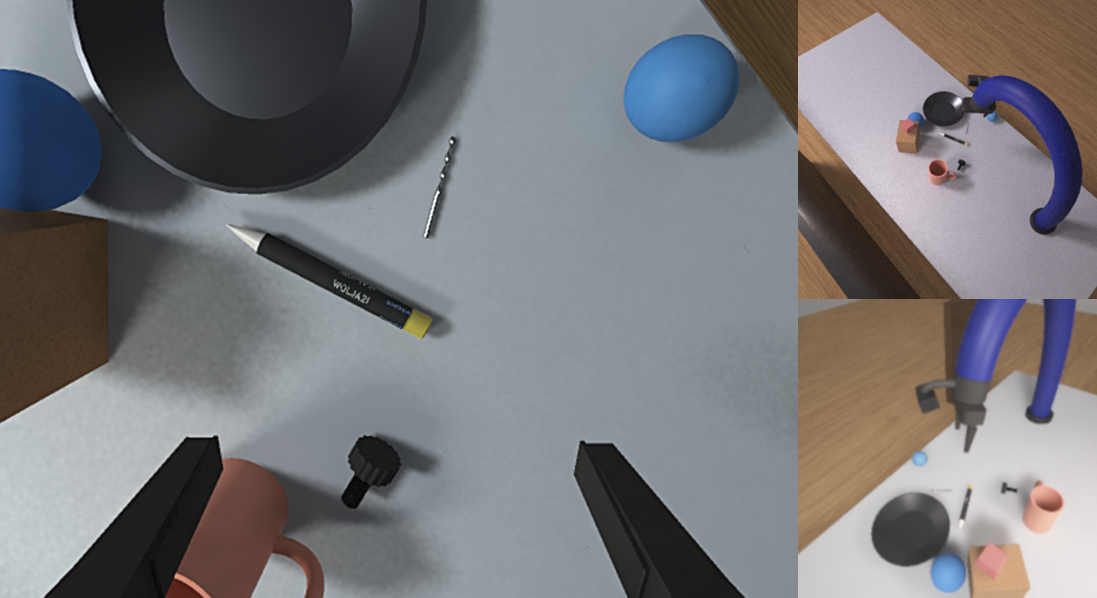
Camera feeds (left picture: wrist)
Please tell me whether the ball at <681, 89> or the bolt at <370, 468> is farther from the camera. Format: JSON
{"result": "bolt"}
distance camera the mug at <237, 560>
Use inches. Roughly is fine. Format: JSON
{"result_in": 10}
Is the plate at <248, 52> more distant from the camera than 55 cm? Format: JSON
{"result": false}
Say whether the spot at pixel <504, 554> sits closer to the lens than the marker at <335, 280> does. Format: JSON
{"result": false}
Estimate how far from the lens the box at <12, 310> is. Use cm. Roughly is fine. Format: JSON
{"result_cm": 22}
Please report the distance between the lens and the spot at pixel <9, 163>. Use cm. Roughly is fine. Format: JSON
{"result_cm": 21}
